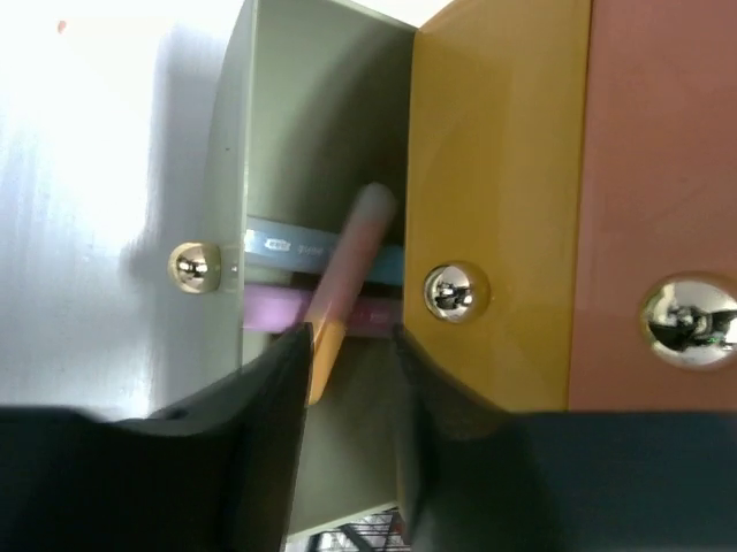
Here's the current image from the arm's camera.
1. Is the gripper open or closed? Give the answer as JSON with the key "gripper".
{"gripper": "open"}
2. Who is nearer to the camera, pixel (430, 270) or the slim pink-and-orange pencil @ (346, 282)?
pixel (430, 270)
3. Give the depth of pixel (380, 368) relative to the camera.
10.3 in
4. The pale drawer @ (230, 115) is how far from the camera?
6.9 in
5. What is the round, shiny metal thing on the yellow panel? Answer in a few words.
a drawer knob
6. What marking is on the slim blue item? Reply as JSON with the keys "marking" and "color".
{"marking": "small printed lettering", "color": "white"}
